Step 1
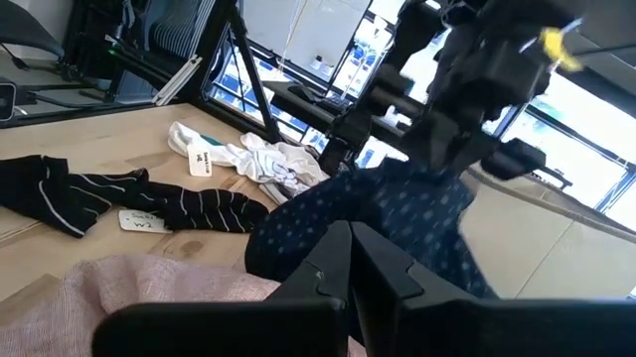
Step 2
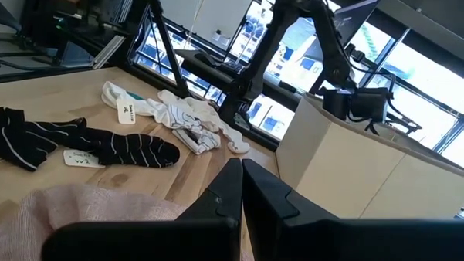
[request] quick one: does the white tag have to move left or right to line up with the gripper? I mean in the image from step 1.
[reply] Right
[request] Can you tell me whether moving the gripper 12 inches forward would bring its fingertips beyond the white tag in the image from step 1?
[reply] Yep
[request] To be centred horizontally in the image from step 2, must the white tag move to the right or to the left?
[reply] Right
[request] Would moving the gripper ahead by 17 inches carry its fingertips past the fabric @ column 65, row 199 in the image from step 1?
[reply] Yep
